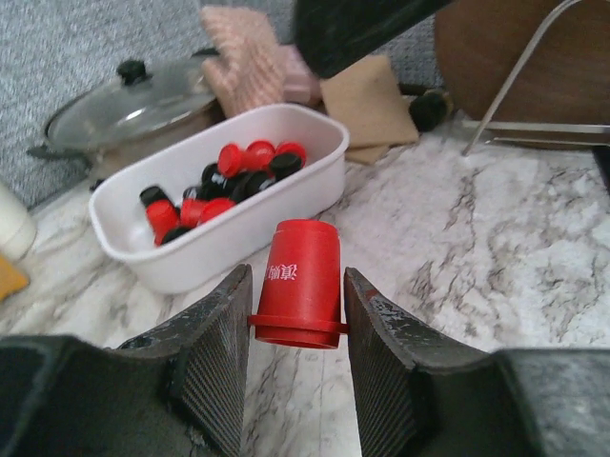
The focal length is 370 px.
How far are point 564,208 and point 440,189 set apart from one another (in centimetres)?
10.6

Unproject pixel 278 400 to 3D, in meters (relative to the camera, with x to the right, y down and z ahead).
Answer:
(-0.017, 0.113, 0.246)

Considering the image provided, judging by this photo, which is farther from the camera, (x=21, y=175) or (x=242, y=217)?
(x=21, y=175)

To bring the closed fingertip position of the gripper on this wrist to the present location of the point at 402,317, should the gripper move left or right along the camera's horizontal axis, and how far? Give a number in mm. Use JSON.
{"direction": "right", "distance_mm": 31}

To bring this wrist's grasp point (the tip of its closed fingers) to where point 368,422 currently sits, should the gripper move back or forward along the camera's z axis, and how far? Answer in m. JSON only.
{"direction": "back", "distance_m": 0.055}

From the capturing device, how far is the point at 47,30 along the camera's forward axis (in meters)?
0.517

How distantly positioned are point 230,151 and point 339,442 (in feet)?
0.940

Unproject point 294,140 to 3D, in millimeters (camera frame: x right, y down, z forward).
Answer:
(-13, -109, 453)

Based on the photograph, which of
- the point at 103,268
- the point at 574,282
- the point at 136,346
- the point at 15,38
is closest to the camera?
the point at 136,346

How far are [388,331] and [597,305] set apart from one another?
0.820 feet

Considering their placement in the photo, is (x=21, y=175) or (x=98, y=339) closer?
(x=98, y=339)

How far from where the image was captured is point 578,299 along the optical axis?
260 millimetres

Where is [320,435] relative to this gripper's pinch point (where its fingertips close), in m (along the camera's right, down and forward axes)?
(0.016, 0.107, 0.075)

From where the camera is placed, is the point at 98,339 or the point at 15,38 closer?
the point at 98,339

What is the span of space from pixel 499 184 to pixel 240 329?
33.6 centimetres

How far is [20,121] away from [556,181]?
66.7 cm

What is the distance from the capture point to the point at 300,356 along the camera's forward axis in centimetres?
26.7

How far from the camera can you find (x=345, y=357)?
10.22 inches

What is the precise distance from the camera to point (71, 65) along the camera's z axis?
1.809 ft

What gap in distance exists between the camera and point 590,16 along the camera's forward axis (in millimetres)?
295

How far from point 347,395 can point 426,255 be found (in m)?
0.136

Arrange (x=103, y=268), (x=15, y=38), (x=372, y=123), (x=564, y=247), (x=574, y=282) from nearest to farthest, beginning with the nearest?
(x=574, y=282) < (x=564, y=247) < (x=103, y=268) < (x=372, y=123) < (x=15, y=38)

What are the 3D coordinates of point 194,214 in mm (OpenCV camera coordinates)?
(-106, -15, 361)

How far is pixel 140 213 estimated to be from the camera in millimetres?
407

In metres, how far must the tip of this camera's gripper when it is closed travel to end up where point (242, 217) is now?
0.167

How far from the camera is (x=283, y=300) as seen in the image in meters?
0.124

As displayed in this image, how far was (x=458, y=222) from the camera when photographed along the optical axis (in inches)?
13.19
